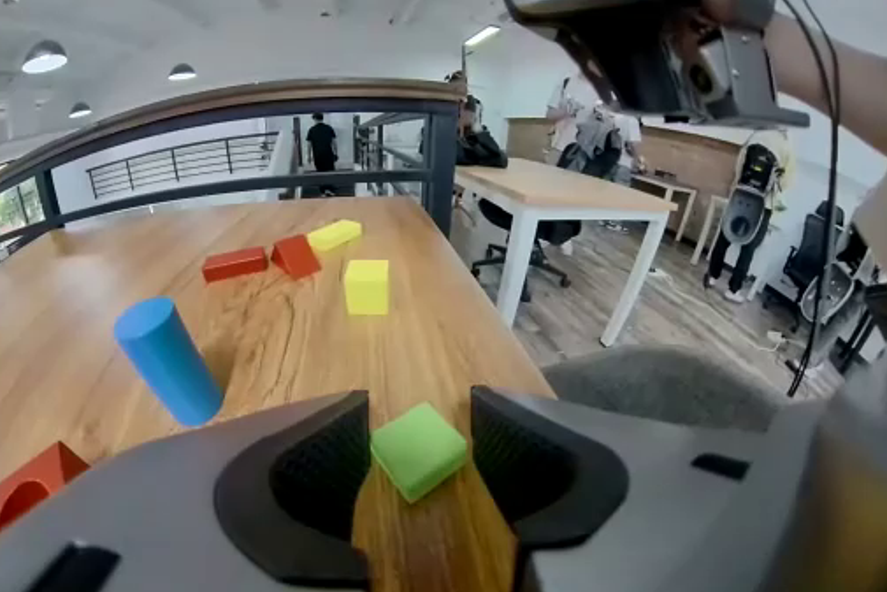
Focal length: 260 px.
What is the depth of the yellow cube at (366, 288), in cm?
18.1
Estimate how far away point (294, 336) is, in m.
0.17
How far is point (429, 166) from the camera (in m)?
0.68
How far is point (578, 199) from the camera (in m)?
0.68
